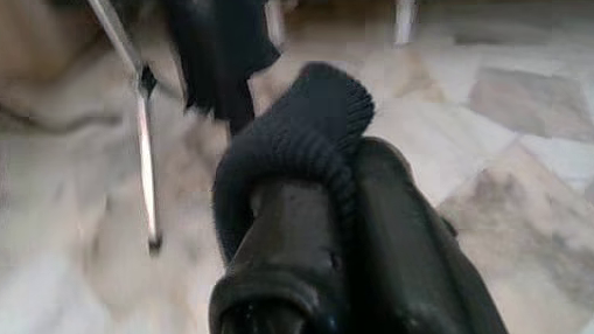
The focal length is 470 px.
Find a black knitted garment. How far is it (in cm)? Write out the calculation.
Position in the image: (306, 136)
Opposite edges: (225, 153), (352, 177)
Apparent size = √((352 - 225)² + (177 - 153)²) = 129 px
Real size ≈ 2.1 cm
Distance from the camera = focal length · real size / apparent size = 470 · 2.1 / 129 = 7.7 cm
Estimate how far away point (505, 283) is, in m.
0.842
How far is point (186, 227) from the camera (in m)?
1.045
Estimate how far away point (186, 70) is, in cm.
92.8
